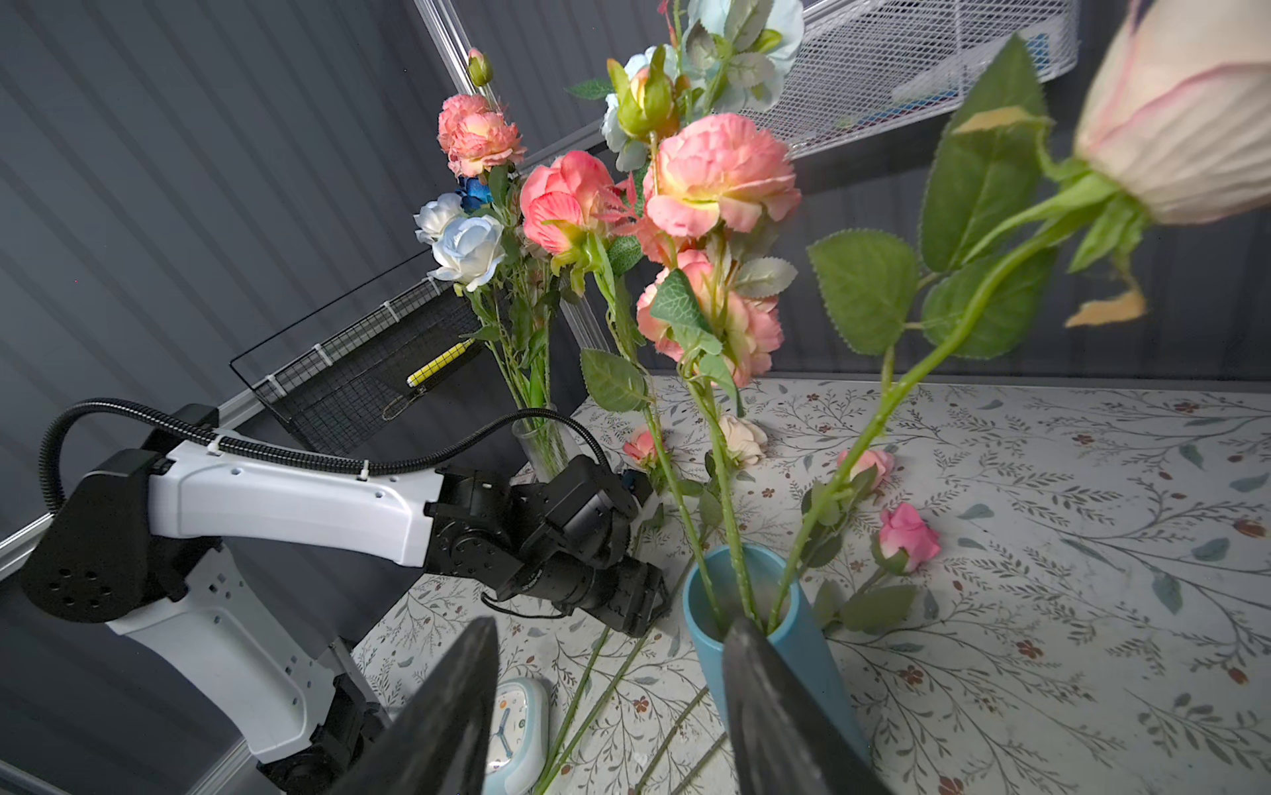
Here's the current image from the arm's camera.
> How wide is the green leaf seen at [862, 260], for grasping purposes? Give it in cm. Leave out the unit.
3.3
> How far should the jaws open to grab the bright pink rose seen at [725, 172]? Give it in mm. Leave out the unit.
46
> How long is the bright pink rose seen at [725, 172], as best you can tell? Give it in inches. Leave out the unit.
2.7
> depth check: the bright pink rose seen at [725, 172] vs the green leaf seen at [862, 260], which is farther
bright pink rose
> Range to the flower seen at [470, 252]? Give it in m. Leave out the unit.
0.424
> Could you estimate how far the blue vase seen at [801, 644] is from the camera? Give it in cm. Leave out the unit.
25.0
